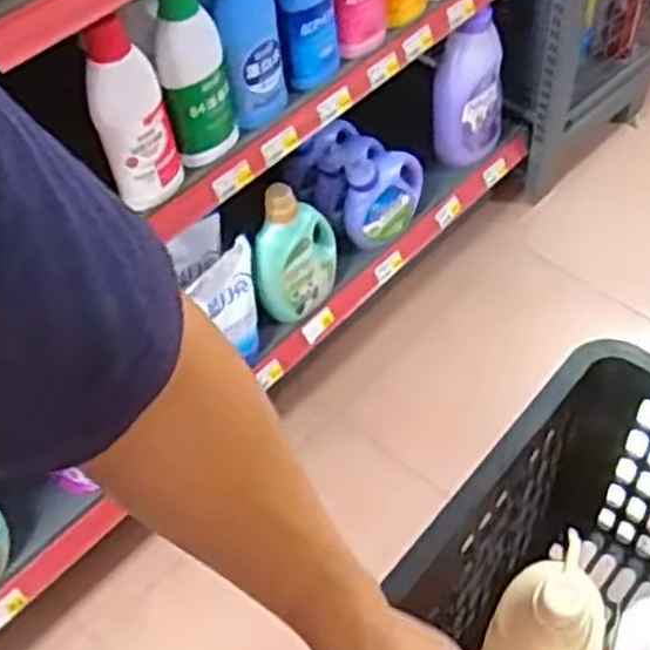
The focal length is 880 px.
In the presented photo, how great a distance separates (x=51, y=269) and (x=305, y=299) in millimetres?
1158

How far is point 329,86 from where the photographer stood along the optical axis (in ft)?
3.998

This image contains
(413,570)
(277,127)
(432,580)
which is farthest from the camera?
(277,127)

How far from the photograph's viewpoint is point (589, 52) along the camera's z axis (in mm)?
1703

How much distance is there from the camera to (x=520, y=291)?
1696mm

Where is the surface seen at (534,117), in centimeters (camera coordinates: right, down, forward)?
(41.2, -40.8, 169.4)

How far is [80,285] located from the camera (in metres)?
0.252

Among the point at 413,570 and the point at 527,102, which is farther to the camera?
the point at 527,102

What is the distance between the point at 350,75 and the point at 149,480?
942 millimetres

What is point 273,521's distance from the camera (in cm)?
39.8

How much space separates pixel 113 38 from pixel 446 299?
1.006 metres

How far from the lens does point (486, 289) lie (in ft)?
5.670

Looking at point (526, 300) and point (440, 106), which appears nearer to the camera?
point (440, 106)

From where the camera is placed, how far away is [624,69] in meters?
1.756

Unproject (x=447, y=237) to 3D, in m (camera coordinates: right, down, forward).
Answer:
(0.253, -0.181, 1.795)

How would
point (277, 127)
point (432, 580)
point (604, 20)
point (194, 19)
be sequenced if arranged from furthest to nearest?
point (604, 20) > point (277, 127) > point (194, 19) > point (432, 580)

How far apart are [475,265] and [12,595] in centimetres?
102.3

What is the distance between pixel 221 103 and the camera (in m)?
1.069

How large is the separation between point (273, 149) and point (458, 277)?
0.694 metres

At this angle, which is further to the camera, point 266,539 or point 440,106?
point 440,106

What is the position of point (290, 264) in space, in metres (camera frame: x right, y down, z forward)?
(-0.052, -0.094, 1.341)

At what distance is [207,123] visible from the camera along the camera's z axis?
1070mm

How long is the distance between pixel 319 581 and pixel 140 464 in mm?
104
